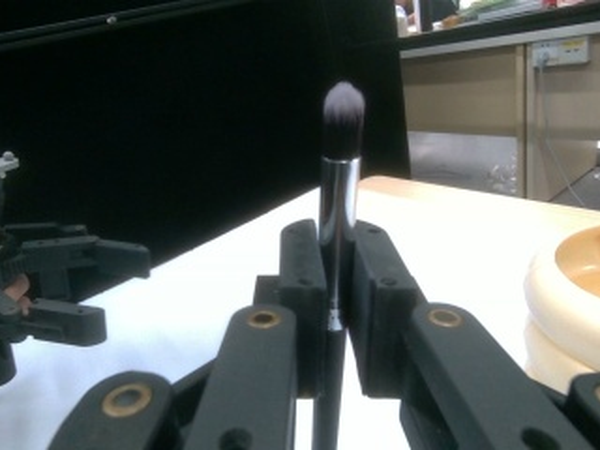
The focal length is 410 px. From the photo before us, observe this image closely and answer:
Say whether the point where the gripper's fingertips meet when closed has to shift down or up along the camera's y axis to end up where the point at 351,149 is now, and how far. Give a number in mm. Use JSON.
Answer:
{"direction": "up", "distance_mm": 21}

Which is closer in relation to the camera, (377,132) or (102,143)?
(102,143)

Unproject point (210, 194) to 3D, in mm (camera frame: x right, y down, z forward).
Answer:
(-279, -97, 1269)

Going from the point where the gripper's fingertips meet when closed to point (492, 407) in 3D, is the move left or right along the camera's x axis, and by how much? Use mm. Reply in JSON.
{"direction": "right", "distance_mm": 17}

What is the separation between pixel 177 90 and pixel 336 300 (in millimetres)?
1189

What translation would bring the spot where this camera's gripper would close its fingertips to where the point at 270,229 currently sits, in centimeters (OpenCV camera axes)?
(-4.5, 0.0, 42.4)

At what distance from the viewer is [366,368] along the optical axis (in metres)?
0.08

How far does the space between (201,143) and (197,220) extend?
235mm

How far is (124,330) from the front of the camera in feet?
1.32

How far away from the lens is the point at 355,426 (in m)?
0.26

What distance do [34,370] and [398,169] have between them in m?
1.22

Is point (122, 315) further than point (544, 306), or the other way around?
point (122, 315)

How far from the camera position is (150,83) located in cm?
110.7

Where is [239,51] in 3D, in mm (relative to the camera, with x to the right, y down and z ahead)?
(-187, -529, 1237)

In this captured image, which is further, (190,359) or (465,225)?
(465,225)

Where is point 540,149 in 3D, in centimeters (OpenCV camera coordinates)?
(86.6, -27.3, 147.5)

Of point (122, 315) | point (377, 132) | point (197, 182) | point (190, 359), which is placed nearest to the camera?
point (190, 359)

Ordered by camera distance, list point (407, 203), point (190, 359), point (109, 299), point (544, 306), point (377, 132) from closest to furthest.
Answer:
1. point (544, 306)
2. point (190, 359)
3. point (109, 299)
4. point (407, 203)
5. point (377, 132)

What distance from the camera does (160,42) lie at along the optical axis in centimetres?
110.4

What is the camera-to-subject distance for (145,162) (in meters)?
1.13

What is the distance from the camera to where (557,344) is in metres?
0.19

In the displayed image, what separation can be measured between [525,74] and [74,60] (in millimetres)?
1366

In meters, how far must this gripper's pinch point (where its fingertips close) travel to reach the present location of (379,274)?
0.04

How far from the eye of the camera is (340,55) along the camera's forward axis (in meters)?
1.34

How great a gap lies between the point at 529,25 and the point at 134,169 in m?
1.03

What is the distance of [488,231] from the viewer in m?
0.42

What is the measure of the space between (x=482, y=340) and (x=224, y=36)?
51.32 inches
